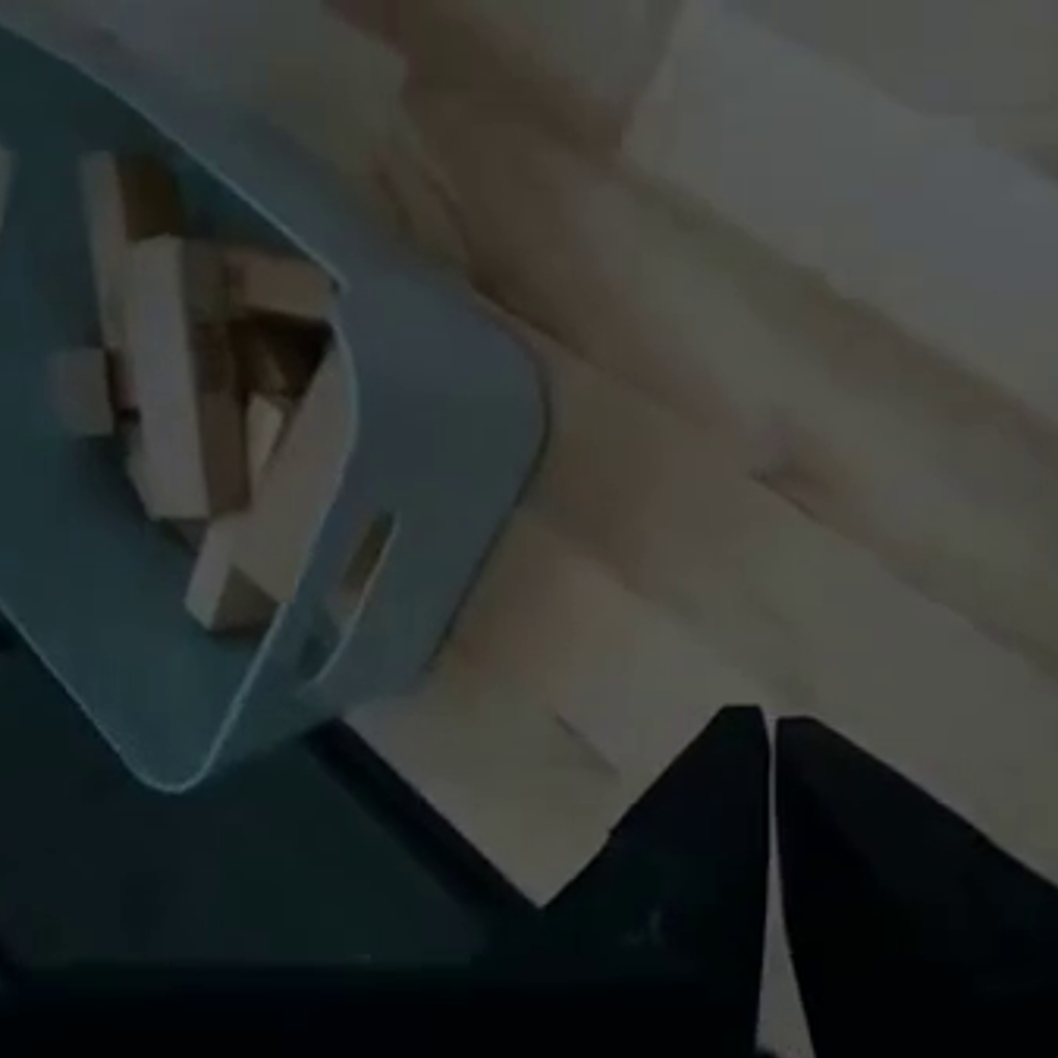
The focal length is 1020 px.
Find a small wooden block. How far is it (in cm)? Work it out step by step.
Position in the image: (83, 397)
Edge pixels: (76, 348), (87, 436)
Apparent size = sqrt((87 - 76)^2 + (436 - 348)^2) = 89 px
Actual size: about 2.6 cm
Distance from the camera = focal length * actual size / apparent size = 1020 * 2.6 / 89 = 29.8 cm
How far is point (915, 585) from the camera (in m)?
0.242
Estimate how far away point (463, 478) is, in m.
0.260
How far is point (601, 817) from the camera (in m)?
0.295
